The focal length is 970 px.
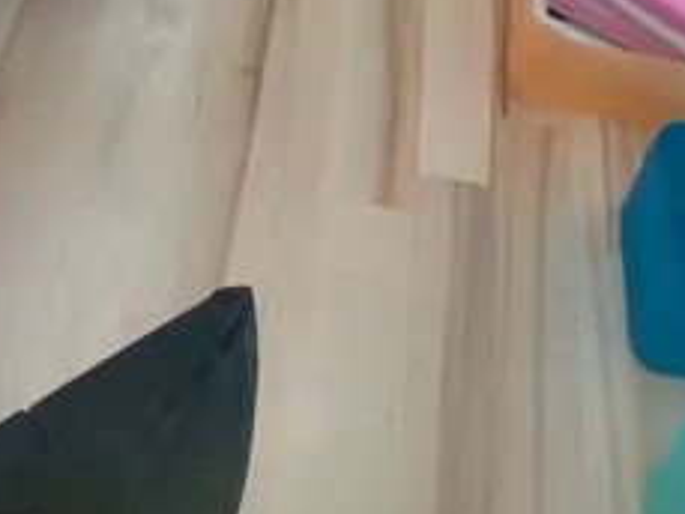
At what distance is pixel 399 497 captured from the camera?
45.6 cm

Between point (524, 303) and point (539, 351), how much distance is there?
0.03 metres

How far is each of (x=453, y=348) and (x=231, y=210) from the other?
134mm

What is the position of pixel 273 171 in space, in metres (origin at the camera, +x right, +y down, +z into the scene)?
(-0.036, -0.047, 0.526)

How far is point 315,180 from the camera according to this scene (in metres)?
0.53

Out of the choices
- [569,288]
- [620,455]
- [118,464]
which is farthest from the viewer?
[569,288]

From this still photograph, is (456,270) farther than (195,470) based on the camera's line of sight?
Yes

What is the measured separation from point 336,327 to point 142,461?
417mm

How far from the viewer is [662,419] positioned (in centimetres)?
49.8

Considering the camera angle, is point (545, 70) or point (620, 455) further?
point (545, 70)

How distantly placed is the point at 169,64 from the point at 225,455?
1.569 feet

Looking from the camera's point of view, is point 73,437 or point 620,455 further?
point 620,455

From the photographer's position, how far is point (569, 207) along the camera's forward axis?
0.55 meters

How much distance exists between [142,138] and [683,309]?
308mm

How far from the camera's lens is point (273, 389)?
1.540 feet

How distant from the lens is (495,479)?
0.47 meters

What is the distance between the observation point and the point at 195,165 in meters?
0.52

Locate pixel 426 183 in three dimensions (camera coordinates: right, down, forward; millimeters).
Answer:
(47, -41, 539)

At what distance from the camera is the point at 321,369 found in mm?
478

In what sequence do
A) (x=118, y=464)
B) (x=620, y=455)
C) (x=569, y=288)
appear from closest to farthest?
(x=118, y=464) → (x=620, y=455) → (x=569, y=288)

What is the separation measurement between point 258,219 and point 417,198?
0.09 meters

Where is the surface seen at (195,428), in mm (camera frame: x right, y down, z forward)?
(-12, 14, 85)

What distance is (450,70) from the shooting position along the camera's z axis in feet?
1.91
